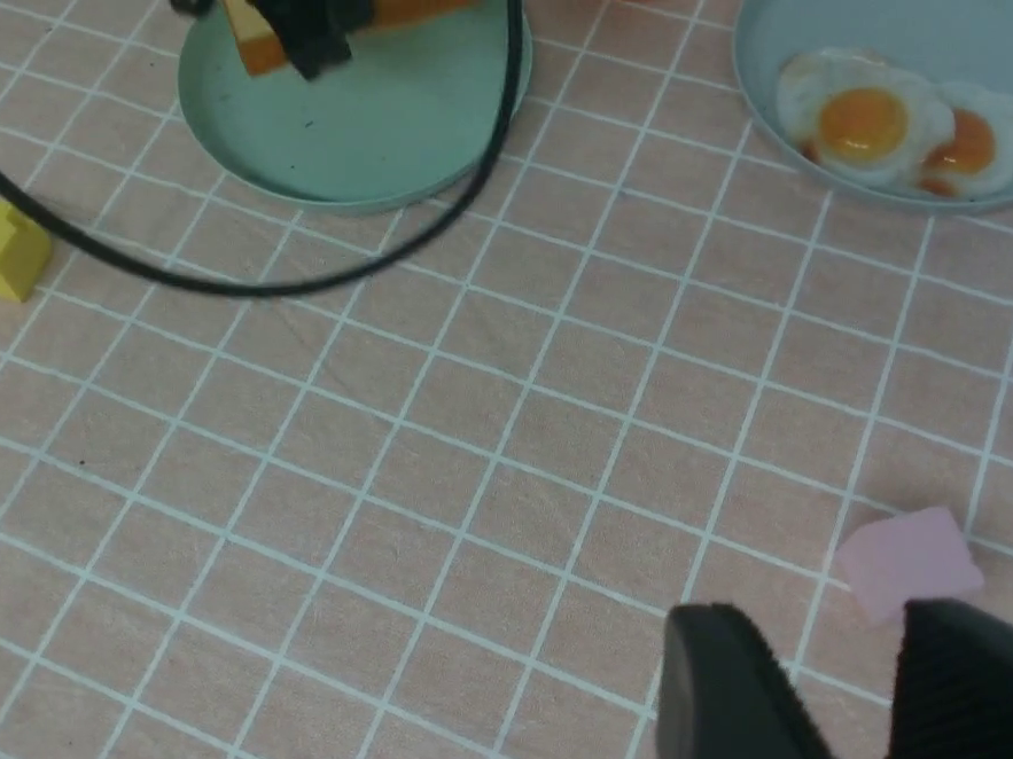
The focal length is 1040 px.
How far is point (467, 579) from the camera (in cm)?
44.4
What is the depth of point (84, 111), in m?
0.578
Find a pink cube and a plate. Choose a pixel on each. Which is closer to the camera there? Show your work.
Pink cube: pixel (904, 557), depth ≈ 39.4 cm
Plate: pixel (353, 141), depth ≈ 54.9 cm
Comparison: 39.4 < 54.9
Closer: pink cube
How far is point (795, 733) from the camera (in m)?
0.086
